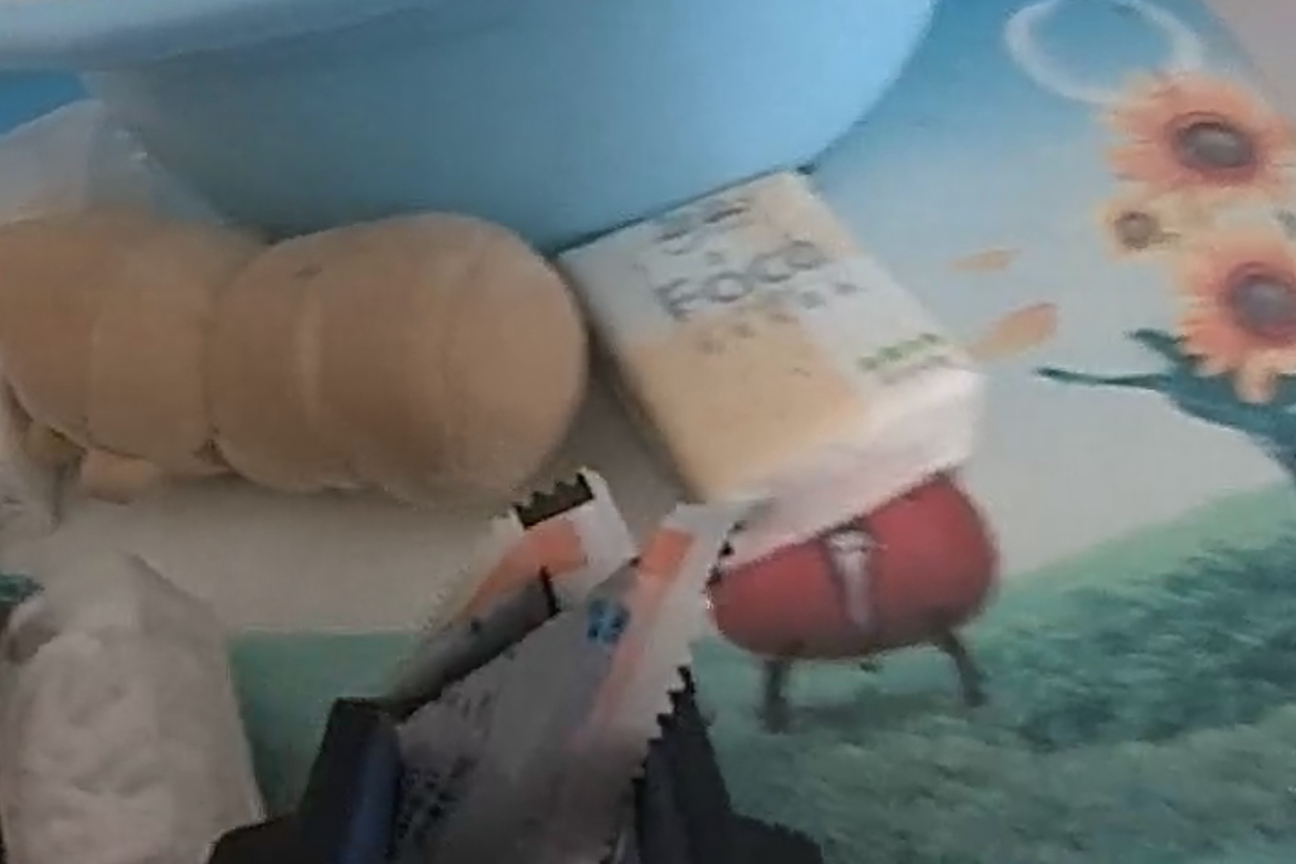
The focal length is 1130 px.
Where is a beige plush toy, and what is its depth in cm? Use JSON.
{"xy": [401, 353], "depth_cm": 15.3}
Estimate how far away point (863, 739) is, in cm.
14.7
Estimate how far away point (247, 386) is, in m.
0.167
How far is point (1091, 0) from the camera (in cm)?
23.5
